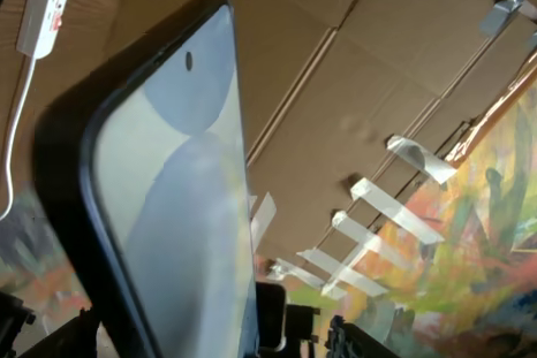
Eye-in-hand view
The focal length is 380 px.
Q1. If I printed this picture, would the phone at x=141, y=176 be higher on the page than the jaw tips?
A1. yes

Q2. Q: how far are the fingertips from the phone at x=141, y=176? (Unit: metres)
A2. 0.056

